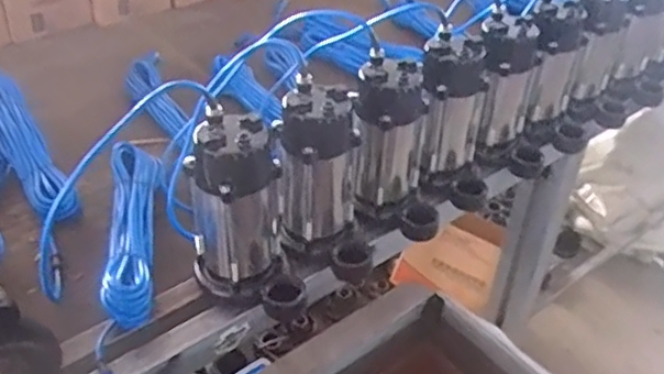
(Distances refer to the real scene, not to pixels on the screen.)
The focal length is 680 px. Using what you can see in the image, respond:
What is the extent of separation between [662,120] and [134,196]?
76.91 inches

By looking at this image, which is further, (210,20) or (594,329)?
(594,329)

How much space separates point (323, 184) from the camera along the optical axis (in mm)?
901

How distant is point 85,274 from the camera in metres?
0.905

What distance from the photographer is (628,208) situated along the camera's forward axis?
6.774 ft

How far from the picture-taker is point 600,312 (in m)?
2.001

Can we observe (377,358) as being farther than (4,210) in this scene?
No

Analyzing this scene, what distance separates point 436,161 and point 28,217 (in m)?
0.631

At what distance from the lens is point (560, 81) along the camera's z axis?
45.36 inches

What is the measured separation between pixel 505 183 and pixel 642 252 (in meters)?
1.065

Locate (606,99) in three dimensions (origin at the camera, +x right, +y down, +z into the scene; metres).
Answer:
(0.512, -0.163, 1.270)

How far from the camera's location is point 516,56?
103.0cm

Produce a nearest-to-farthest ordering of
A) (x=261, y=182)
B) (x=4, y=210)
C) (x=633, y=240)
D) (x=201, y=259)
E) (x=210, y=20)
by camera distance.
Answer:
(x=261, y=182) < (x=201, y=259) < (x=4, y=210) < (x=210, y=20) < (x=633, y=240)

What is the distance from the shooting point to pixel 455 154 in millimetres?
1051

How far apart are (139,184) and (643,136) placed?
1.795 m

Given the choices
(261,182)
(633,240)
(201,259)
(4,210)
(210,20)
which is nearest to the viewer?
(261,182)

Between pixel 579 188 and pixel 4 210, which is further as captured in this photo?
pixel 579 188

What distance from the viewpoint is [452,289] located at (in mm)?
1743

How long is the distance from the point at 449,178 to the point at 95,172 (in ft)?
1.935

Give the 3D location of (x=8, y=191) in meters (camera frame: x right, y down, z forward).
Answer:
(-0.491, 0.008, 1.031)

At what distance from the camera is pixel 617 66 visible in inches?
49.39

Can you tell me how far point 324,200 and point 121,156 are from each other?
13.53 inches

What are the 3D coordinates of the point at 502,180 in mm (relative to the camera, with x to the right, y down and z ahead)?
(291, -10, 1159)
